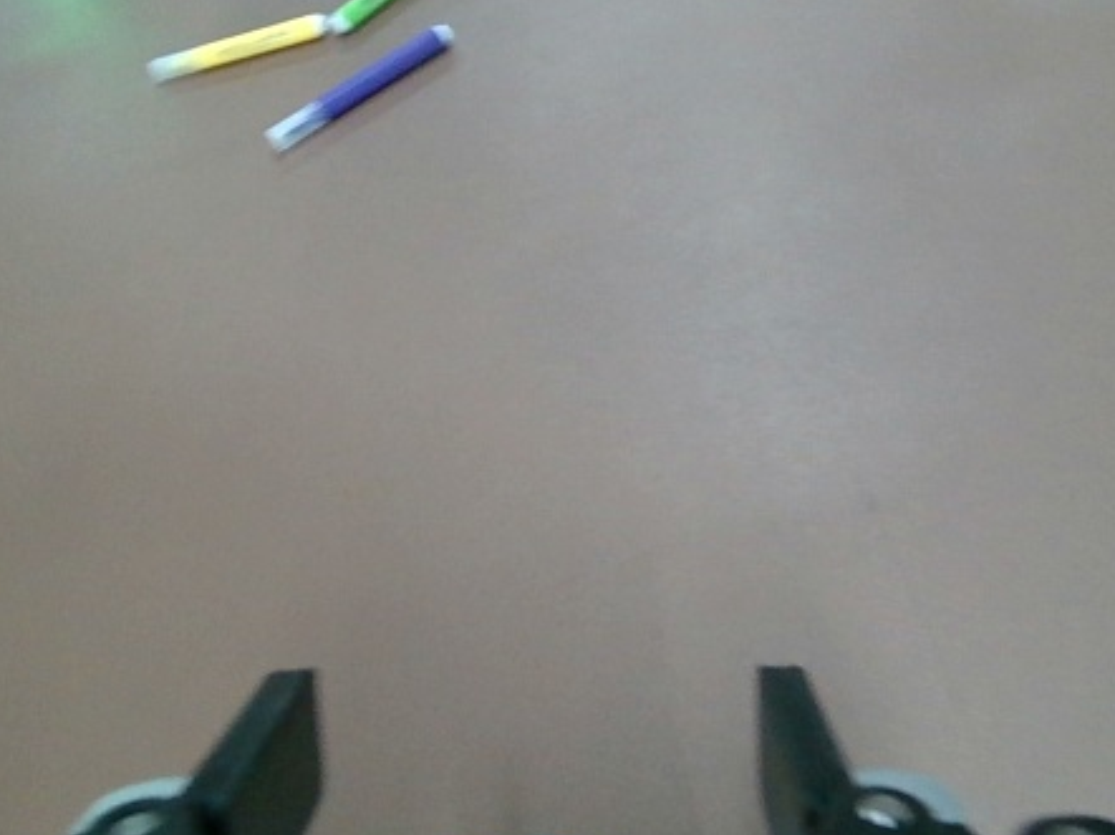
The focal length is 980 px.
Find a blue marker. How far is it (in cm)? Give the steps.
Location: (430, 44)
Edges: (270, 144), (450, 31)
Apparent size = sqrt((450 - 270)**2 + (144 - 31)**2) = 213 px
Physical size ~ 13.4 cm
Distance from the camera = focal length * physical size / apparent size = 980 * 13.4 / 213 = 61.7 cm
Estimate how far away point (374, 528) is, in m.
0.415
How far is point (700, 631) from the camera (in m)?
0.353
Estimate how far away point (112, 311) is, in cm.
54.6
